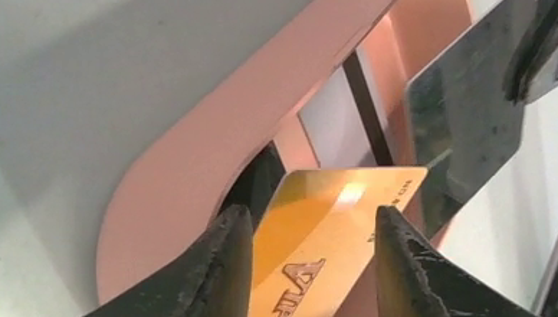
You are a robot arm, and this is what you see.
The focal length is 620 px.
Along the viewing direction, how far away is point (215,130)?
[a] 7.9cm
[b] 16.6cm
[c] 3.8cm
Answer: b
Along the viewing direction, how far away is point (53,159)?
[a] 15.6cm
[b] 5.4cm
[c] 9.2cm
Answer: a
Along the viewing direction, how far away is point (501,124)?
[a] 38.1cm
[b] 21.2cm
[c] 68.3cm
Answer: b
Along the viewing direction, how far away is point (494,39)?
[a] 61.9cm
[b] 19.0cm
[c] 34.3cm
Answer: b
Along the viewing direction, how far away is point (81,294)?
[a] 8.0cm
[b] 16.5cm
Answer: b
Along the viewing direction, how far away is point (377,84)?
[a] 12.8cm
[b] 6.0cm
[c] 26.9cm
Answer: c
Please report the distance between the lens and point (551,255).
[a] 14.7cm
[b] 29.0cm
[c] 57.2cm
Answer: c
